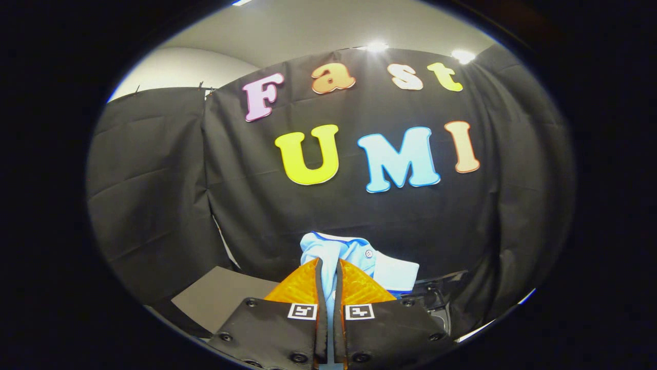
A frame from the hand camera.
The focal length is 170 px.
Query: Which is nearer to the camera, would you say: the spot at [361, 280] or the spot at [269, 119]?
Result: It looks like the spot at [361, 280] is nearer.
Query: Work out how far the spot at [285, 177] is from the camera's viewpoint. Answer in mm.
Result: Depth: 844 millimetres.
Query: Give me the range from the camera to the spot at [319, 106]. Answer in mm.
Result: I'd estimate 765 millimetres.
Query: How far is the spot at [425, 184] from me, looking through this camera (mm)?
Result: Roughly 722 millimetres.
